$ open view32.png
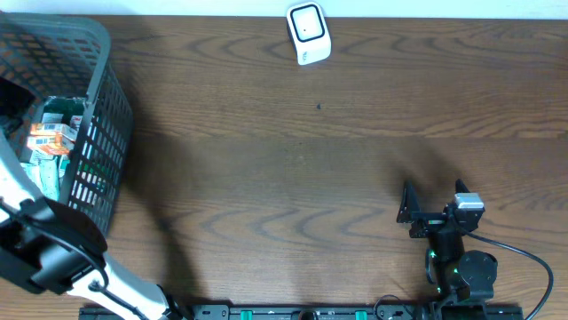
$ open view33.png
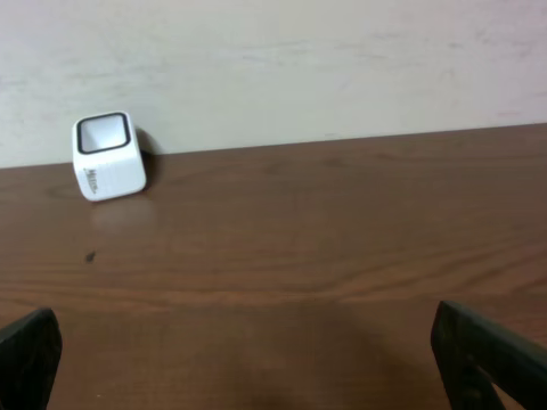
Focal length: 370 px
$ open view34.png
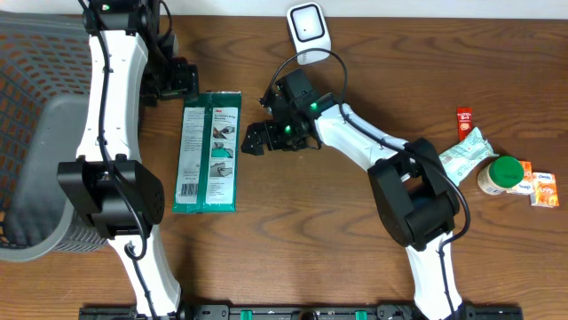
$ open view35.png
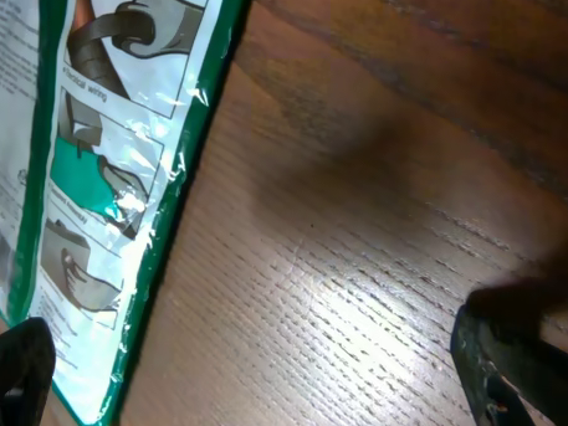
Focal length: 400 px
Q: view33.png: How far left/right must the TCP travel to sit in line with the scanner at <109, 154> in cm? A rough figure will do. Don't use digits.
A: Seventeen centimetres to the left
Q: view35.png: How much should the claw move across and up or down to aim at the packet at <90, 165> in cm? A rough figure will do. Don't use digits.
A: Six centimetres to the left; two centimetres up
